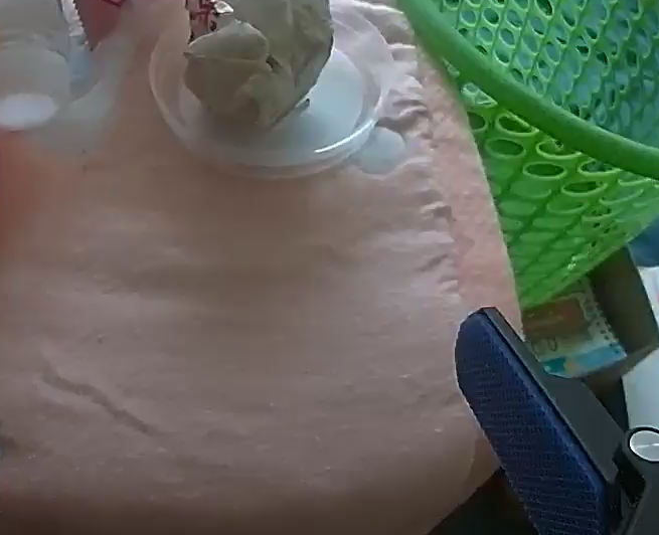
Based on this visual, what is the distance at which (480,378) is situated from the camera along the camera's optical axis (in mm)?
111

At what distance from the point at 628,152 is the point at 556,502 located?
0.648ft

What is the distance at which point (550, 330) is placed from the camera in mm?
474

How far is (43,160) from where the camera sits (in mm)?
213

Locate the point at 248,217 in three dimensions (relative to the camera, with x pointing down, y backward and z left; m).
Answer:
(-0.017, -0.209, 0.028)

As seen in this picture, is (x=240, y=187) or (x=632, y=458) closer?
(x=632, y=458)

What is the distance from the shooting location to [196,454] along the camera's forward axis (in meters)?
0.17

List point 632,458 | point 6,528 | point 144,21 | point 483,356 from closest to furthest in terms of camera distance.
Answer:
1. point 632,458
2. point 483,356
3. point 6,528
4. point 144,21

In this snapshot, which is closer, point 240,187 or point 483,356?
point 483,356

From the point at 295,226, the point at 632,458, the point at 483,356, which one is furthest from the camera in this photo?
the point at 295,226

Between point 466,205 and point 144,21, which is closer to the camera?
point 466,205

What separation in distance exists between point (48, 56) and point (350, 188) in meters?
0.12

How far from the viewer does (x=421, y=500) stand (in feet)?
0.58

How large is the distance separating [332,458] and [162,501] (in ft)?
0.16

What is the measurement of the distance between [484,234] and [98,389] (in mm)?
137

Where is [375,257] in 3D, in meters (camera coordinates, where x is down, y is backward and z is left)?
(-0.003, -0.205, -0.015)

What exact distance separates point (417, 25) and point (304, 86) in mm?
82

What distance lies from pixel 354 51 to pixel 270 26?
0.210 feet

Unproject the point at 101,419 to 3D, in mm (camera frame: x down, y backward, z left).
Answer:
(47, -169, 64)

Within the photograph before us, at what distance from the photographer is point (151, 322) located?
18.6 cm

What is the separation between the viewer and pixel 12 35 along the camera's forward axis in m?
0.19

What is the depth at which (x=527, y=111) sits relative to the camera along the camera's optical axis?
243 mm

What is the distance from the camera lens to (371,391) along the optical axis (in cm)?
18.2
